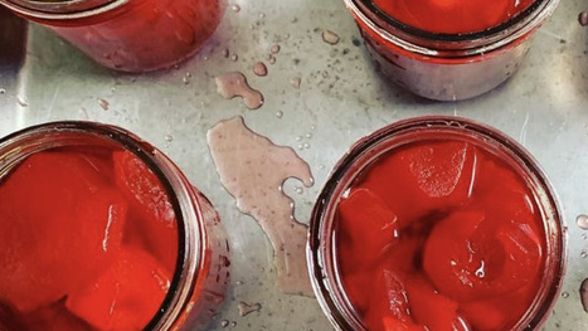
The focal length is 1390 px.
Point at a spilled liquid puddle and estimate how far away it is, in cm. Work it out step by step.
Location: (265, 194)
Opposite edges: (231, 118), (310, 293)
Apparent span = sqrt((310 - 231)^2 + (293 - 118)^2) = 192 px
Physical span ≈ 6.8 cm
Distance from the camera = focal length * physical span / apparent span = 1390 * 6.8 / 192 = 49.2 cm
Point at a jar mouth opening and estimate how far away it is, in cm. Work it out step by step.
Location: (330, 261)
Opposite edges: (310, 220), (564, 268)
Apparent span = sqrt((564 - 310)^2 + (268 - 220)^2) = 258 px
Physical span ≈ 8.0 cm
Distance from the camera = focal length * physical span / apparent span = 1390 * 8.0 / 258 = 43.1 cm
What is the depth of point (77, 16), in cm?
44.6
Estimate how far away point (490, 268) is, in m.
0.424
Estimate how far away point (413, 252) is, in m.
0.433
